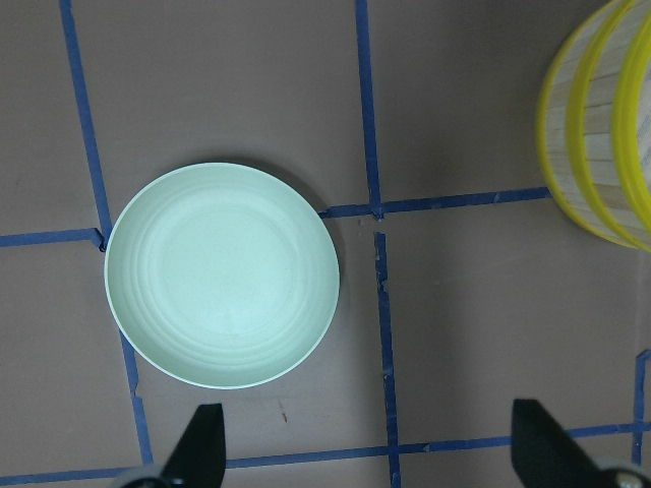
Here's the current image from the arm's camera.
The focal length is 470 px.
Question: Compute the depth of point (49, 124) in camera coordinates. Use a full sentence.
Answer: The picture puts point (49, 124) at a depth of 406 mm.

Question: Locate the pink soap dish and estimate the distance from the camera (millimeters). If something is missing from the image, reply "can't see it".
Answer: can't see it

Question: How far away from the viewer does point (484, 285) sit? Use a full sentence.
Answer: From the lens, point (484, 285) is about 437 mm away.

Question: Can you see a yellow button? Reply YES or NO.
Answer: NO

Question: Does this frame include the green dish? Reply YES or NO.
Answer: YES

